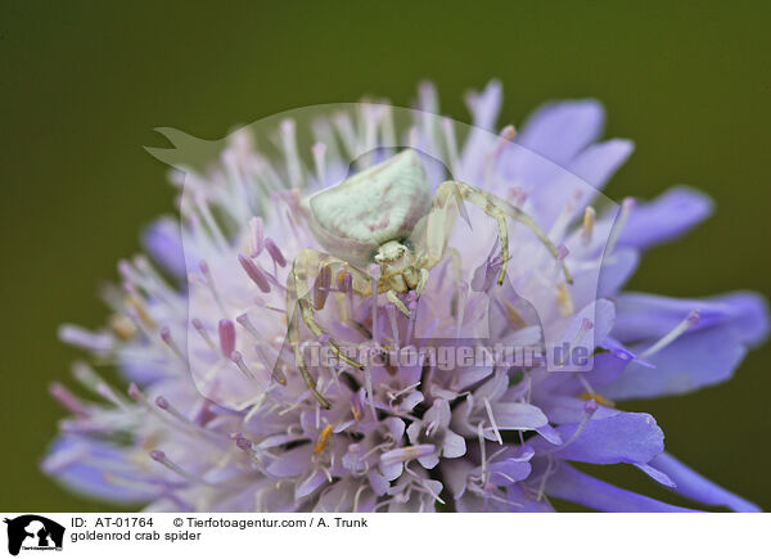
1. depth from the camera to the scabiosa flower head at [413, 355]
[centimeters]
The scabiosa flower head at [413, 355] sits about 6 centimeters away.
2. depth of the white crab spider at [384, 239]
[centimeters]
The white crab spider at [384, 239] sits about 6 centimeters away.
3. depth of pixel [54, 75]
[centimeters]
Pixel [54, 75] sits about 7 centimeters away.
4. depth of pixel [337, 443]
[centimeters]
Pixel [337, 443] sits about 6 centimeters away.
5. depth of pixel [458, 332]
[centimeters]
Pixel [458, 332] sits about 6 centimeters away.
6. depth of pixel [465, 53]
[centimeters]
Pixel [465, 53] sits about 8 centimeters away.
